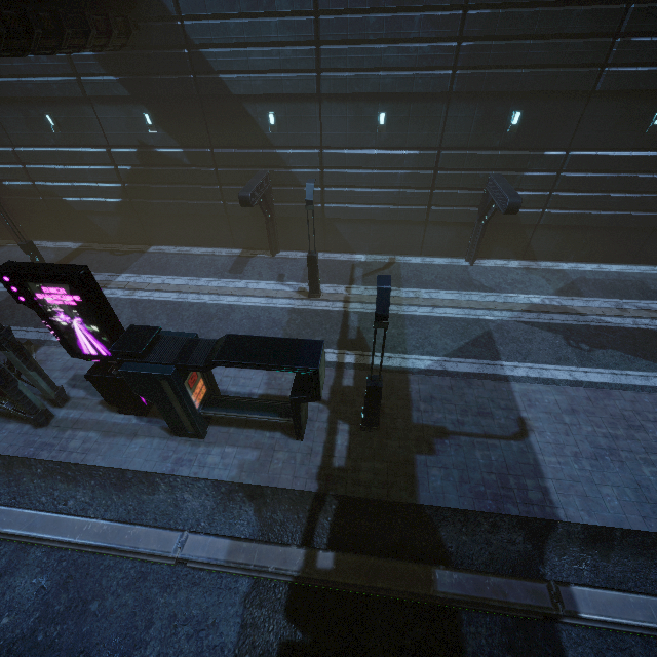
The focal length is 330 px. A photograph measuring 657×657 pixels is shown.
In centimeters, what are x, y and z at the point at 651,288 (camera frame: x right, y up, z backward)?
(1703, 208, -1733)

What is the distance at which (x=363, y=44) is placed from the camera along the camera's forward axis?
46.4 ft

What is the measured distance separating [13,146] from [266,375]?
21.1 m

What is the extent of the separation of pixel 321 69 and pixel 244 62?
3.55 meters

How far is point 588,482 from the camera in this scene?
9992mm

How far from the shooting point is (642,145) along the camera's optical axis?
15.4 m

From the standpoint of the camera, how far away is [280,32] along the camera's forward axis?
14.2 m

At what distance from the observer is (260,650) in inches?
323

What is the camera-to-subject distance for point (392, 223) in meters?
19.3

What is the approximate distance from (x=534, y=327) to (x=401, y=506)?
10619mm

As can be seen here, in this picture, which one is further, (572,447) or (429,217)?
(429,217)

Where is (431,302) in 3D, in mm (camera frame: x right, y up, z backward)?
(5295, 1343, -16859)

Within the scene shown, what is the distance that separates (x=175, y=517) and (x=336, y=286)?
12503mm

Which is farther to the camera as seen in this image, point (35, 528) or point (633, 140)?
point (633, 140)

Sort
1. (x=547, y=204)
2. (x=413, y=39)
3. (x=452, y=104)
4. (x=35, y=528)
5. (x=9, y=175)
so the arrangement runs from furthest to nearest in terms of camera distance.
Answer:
(x=9, y=175) → (x=547, y=204) → (x=452, y=104) → (x=413, y=39) → (x=35, y=528)

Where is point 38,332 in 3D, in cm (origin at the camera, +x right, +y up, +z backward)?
(-1397, -17, -1583)

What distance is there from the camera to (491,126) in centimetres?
1564

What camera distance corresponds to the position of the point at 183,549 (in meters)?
9.23

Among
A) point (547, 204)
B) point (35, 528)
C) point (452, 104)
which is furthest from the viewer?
point (547, 204)

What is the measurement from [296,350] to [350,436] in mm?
4130

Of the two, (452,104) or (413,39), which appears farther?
(452,104)

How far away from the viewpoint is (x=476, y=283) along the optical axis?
18047mm

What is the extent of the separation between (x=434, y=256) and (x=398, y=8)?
38.2 ft
